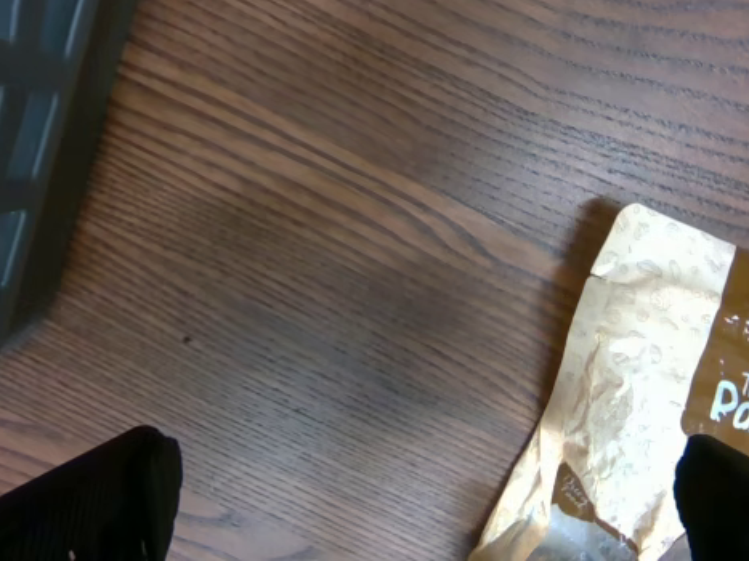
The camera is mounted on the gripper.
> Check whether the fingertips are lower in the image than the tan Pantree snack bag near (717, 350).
Yes.
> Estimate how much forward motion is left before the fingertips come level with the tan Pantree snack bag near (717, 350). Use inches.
Close to 2.9 in.
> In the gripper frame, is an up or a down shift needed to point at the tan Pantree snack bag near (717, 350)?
You'd move down.
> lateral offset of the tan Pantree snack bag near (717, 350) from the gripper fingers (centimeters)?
Just about 10.0 cm right.
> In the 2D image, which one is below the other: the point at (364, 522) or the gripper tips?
In the 2D image, the point at (364, 522) is below the gripper tips.
